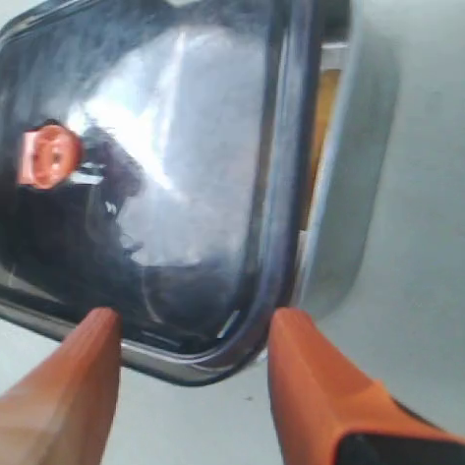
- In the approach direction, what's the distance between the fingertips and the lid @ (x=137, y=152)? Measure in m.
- Counting only the direction the gripper points, the lid @ (x=137, y=152) is ahead of the jaw tips by 0.076 m.
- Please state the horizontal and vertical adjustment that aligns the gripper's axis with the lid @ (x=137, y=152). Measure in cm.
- In the gripper's own frame, pointing the fingers straight at the lid @ (x=137, y=152) calls for a shift of 2.2 cm to the left and 3.1 cm up.
